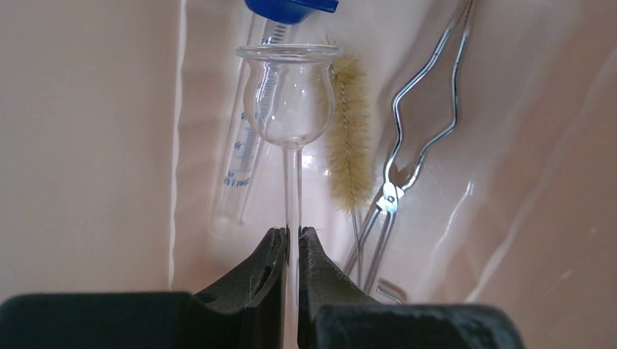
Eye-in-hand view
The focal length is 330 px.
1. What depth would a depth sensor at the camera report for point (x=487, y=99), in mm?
164 millimetres or so.
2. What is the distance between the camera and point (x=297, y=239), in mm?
Maybe 126 millimetres.
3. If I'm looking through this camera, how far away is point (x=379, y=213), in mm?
I'd say 202 millimetres.
